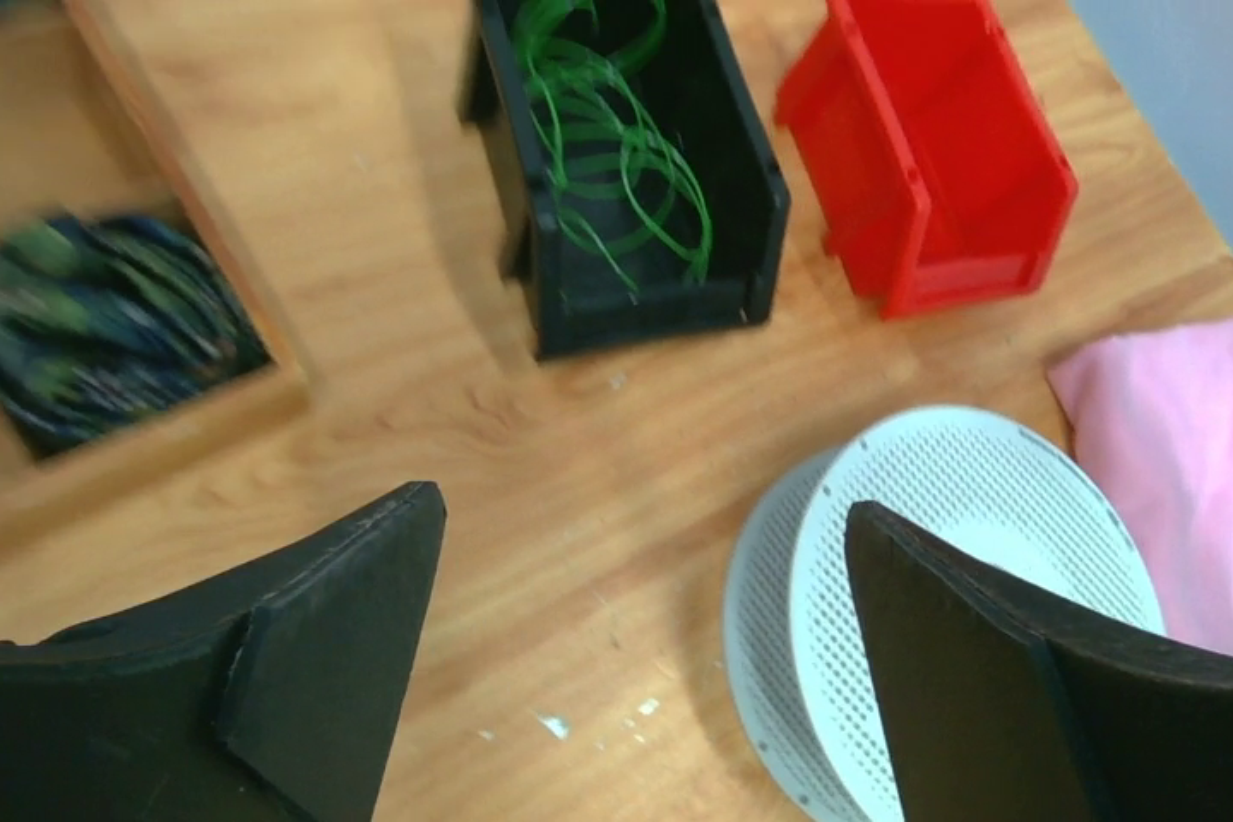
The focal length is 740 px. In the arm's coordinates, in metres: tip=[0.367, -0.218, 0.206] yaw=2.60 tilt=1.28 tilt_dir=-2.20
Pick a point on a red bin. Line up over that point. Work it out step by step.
Red bin: pixel (913, 64)
Where the gripper would land: (521, 623)
Gap right in the picture ≈ 0.216 m
Gap up in the picture ≈ 0.354 m
Picture right, in the arm's axes = (cos(yaw), sin(yaw)) = (cos(2.60), sin(2.60)) = (-0.857, 0.516)
Picture up, in the arm's axes = (-sin(yaw), cos(yaw)) = (-0.516, -0.857)
Move = gap right × picture right + gap up × picture up = 0.216 × (-0.857, 0.516) + 0.354 × (-0.516, -0.857) = (-0.368, -0.192) m
Target = tip + move = (0.367, -0.218) + (-0.368, -0.192) = (-0.001, -0.410) m
Length of the move = √((-0.368)² + (-0.192)²) = 0.415 m
Lined up to begin with (within 0.02 m)? 0.415 ≥ 0.02, so no
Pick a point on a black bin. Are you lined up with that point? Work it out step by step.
Black bin: pixel (600, 309)
Where the gripper would land: (521, 623)
Gap right in the picture ≈ 0.018 m
Gap up in the picture ≈ 0.130 m
Picture right, in the arm's axes = (cos(yaw), sin(yaw)) = (cos(2.60), sin(2.60)) = (-0.857, 0.516)
Picture up, in the arm's axes = (-sin(yaw), cos(yaw)) = (-0.516, -0.857)
Move = gap right × picture right + gap up × picture up = 0.018 × (-0.857, 0.516) + 0.130 × (-0.516, -0.857) = (-0.083, -0.102) m
Target = tip + move = (0.367, -0.218) + (-0.083, -0.102) = (0.284, -0.320) m
Length of the move = √((-0.083)² + (-0.102)²) = 0.132 m
Lined up (within 0.02 m)? 0.132 ≥ 0.02, so no
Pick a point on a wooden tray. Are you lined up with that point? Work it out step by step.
Wooden tray: pixel (31, 129)
Where the gripper would land: (521, 623)
Gap right in the picture ≈ -0.225 m
Gap up in the picture ≈ 0.186 m
Picture right, in the arm's axes = (cos(yaw), sin(yaw)) = (cos(2.60), sin(2.60)) = (-0.857, 0.516)
Picture up, in the arm's axes = (-sin(yaw), cos(yaw)) = (-0.516, -0.857)
Move = gap right × picture right + gap up × picture up = -0.225 × (-0.857, 0.516) + 0.186 × (-0.516, -0.857) = (0.097, -0.276) m
Target = tip + move = (0.367, -0.218) + (0.097, -0.276) = (0.464, -0.494) m
Length of the move = √(0.097² + (-0.276)²) = 0.293 m
Lined up (within 0.02 m)? 0.293 ≥ 0.02, so no
